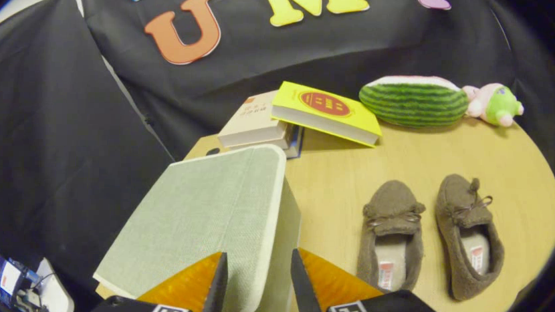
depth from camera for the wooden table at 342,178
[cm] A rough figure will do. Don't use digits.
forty-four centimetres
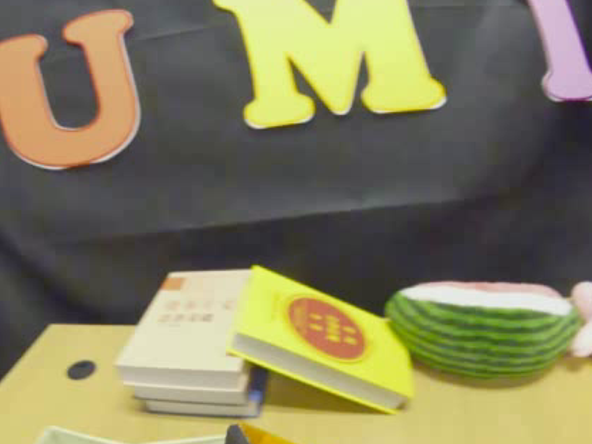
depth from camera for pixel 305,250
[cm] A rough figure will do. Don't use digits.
eighty-six centimetres
